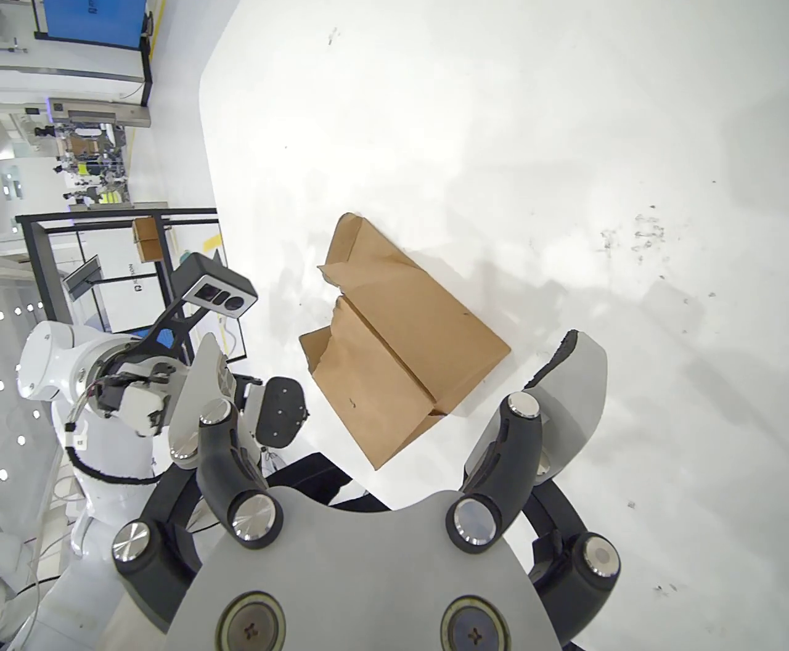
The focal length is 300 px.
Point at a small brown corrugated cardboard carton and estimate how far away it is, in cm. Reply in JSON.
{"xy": [401, 351], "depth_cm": 14.6}
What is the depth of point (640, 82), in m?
0.107
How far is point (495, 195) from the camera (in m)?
0.168
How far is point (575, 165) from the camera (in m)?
0.134
